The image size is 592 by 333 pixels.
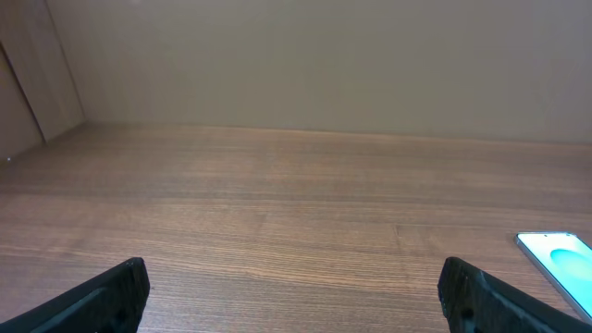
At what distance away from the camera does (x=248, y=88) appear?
0.621 m

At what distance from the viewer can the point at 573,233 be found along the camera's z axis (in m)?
0.370

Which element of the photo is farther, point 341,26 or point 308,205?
point 341,26

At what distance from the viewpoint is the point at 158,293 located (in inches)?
11.53

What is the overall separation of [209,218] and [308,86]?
0.341m

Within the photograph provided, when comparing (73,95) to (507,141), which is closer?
(507,141)

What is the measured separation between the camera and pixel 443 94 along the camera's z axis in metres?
0.582

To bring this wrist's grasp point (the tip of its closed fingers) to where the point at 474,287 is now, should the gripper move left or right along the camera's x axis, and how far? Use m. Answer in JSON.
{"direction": "right", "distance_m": 0.048}

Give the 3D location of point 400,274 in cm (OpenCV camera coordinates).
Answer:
(11.0, 11.3, 31.5)

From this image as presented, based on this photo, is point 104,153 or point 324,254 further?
point 104,153

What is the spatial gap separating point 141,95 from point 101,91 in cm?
9.6

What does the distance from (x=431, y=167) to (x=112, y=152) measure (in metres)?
0.583

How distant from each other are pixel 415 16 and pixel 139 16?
51.5cm

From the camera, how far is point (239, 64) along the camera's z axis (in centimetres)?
59.7

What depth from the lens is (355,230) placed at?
14.71 inches

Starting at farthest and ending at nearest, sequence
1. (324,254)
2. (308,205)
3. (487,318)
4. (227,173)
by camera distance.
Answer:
(227,173) → (308,205) → (324,254) → (487,318)

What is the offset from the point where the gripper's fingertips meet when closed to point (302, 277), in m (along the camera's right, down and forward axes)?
(0.007, 0.081, 0.216)

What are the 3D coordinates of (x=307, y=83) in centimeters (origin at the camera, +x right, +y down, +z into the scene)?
(2.2, -16.7, 60.1)

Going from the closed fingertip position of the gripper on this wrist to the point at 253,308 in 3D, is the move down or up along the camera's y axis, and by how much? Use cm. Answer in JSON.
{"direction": "down", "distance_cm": 9.9}

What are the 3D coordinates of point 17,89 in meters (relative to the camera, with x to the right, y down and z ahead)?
(-0.518, -0.145, 0.550)

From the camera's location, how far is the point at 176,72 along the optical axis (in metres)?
0.621

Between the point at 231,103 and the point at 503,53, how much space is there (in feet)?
1.730

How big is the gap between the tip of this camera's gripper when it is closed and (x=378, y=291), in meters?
0.235

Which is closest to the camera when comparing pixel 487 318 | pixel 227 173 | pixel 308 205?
pixel 487 318

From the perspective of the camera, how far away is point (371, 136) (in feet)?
2.030

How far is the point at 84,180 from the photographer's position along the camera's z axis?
0.477m

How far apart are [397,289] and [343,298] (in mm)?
56
